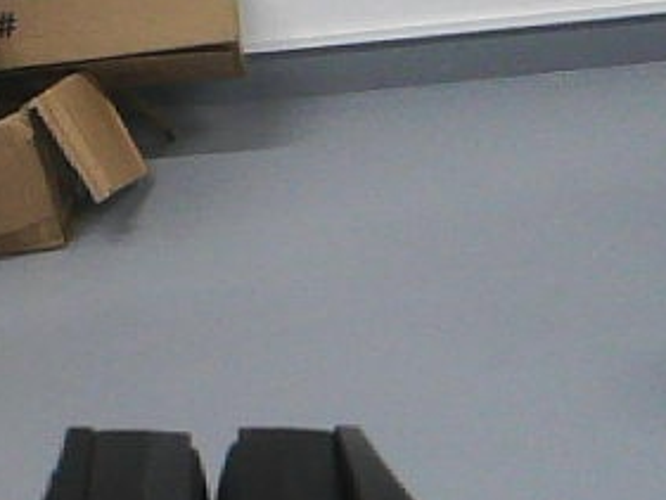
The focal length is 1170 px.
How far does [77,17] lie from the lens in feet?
6.723

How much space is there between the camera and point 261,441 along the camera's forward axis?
13.5 centimetres

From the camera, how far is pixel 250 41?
2388 millimetres

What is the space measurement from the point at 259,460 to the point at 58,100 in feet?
6.182

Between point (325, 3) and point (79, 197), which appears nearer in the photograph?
point (79, 197)

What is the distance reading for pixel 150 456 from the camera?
0.121 meters

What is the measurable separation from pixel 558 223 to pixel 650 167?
247mm

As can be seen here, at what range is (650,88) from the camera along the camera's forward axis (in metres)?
2.340

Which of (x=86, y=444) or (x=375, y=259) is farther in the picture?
(x=375, y=259)

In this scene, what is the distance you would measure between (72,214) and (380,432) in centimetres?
84.4

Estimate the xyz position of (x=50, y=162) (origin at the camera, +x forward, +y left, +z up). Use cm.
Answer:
(195.4, 47.8, 14.8)

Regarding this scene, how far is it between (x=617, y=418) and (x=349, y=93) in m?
1.116

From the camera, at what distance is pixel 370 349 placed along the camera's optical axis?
1676 millimetres

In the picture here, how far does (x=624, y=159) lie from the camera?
6.907ft

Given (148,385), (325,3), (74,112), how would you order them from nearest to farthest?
(148,385) → (74,112) → (325,3)

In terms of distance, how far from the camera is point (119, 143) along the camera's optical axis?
207.5 cm

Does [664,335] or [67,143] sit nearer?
[664,335]

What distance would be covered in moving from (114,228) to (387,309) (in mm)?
550

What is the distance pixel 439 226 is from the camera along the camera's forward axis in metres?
1.956

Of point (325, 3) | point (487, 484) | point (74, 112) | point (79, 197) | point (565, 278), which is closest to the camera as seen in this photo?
point (487, 484)

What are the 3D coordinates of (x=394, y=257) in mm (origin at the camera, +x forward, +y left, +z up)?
(1888, -97, -12)

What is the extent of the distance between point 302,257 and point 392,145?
1.345 ft

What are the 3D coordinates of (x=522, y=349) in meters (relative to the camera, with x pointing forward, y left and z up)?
(1.655, -0.258, -0.137)
